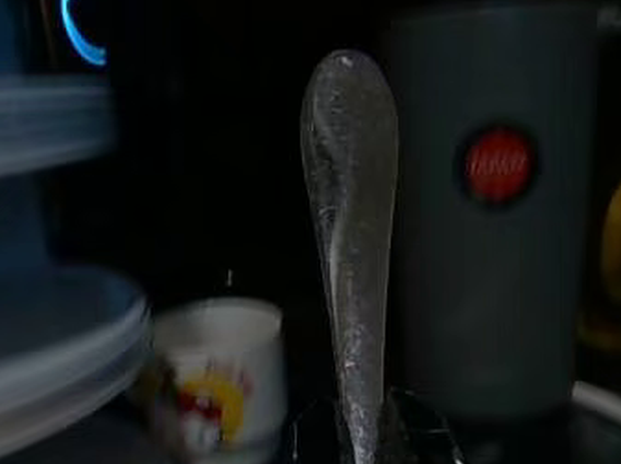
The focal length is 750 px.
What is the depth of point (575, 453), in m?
0.378
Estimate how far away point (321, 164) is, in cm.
10.7
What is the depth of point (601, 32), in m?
0.387
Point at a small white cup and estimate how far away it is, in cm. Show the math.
Position in the image: (218, 442)
Endpoints: (175, 393), (285, 386)
Span in the image = √((285 − 175)² + (393 − 386)²) = 110 px
Actual span ≈ 6.1 cm
Depth = focal length × actual span ÷ span in the image = 750 × 6.1 ÷ 110 = 41.6 cm
